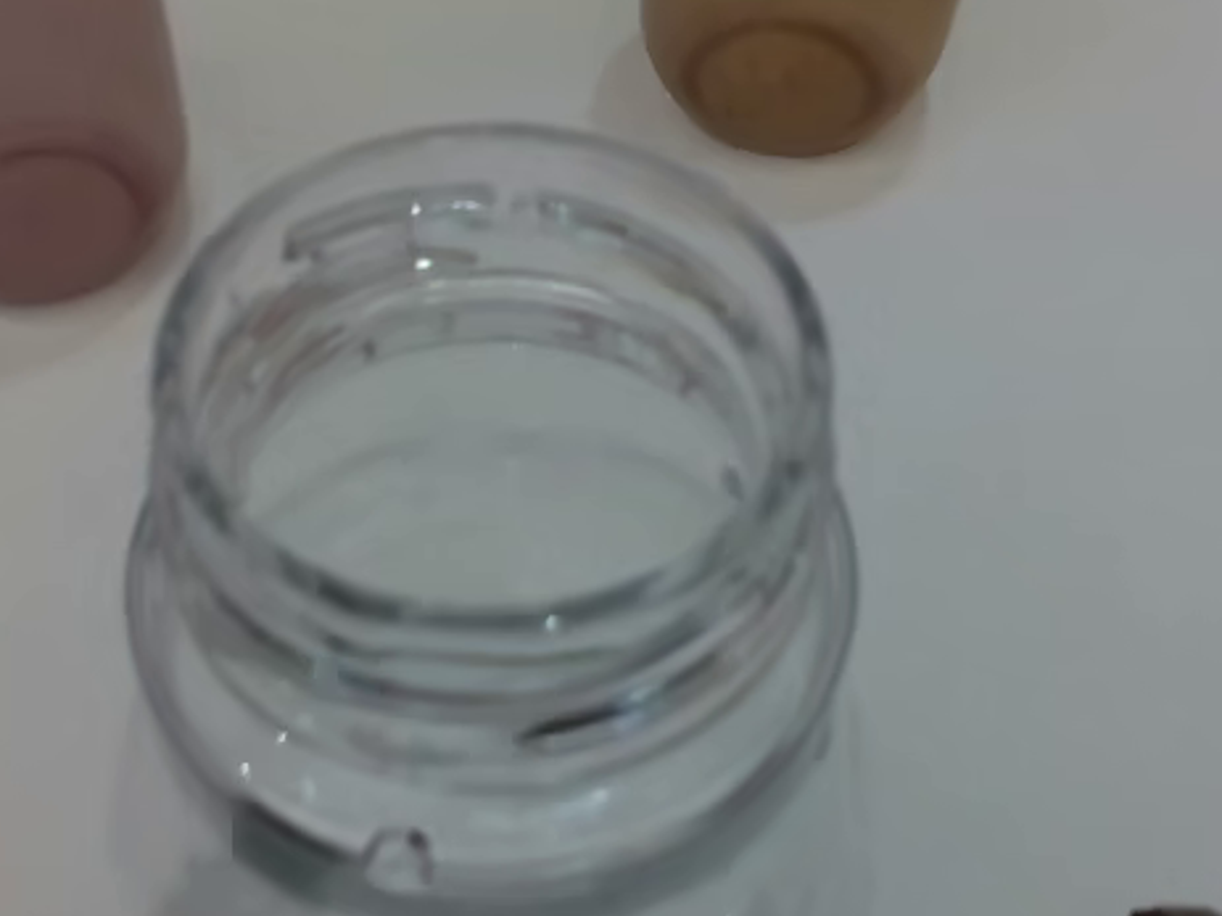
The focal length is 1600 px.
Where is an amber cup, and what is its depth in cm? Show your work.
Position in the image: (795, 32)
Endpoints: (647, 47), (943, 47)
Span in the image = 943 − 647 = 296 px
Physical span ≈ 6.0 cm
Distance from the camera = focal length × physical span ÷ span in the image = 1600 × 6.0 ÷ 296 = 32.4 cm
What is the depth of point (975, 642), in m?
0.27
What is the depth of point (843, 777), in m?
0.26
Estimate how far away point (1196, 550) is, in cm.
28.6
